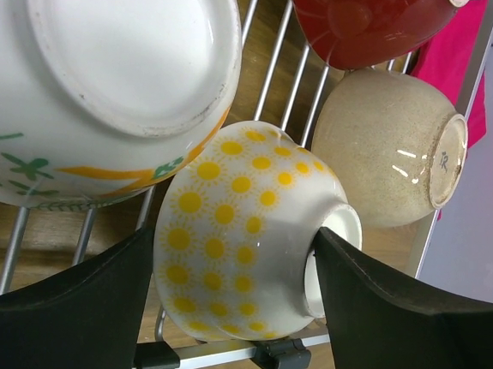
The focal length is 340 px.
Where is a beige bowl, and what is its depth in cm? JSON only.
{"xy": [391, 135], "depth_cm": 18.9}
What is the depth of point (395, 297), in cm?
7.3
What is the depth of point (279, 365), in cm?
17.6
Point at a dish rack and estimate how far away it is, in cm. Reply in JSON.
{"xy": [202, 355], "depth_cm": 16.1}
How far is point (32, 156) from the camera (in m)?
0.082
